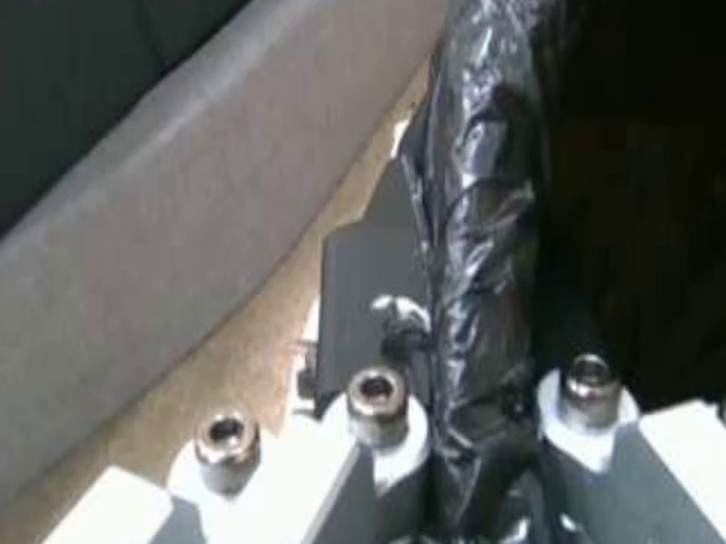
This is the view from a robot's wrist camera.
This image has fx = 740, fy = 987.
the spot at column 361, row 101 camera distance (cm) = 69.9
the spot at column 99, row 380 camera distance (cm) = 59.0
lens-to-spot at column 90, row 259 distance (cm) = 54.2
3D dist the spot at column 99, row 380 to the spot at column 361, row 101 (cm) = 30.0
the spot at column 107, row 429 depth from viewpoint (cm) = 60.8
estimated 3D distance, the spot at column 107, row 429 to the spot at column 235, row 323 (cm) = 12.3
